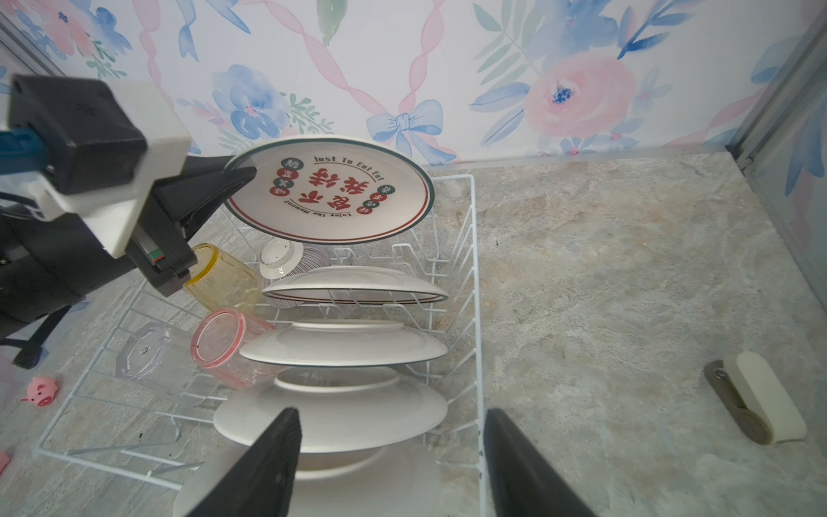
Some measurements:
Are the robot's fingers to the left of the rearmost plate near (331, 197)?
No
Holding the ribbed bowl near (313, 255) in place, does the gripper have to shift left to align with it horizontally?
Yes
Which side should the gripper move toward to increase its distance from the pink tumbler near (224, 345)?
Right
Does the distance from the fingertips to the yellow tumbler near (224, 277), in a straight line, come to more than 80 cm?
No
